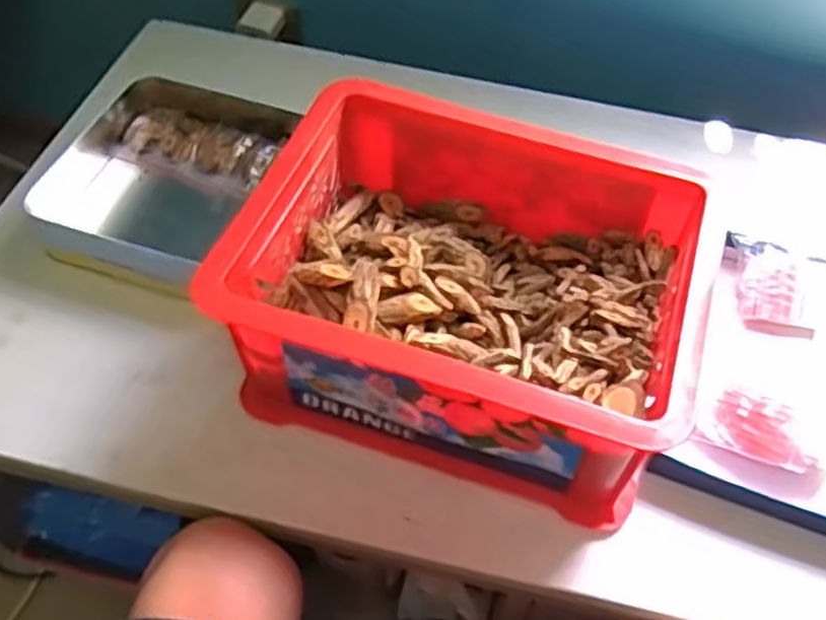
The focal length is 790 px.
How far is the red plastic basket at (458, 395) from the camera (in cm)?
56.1
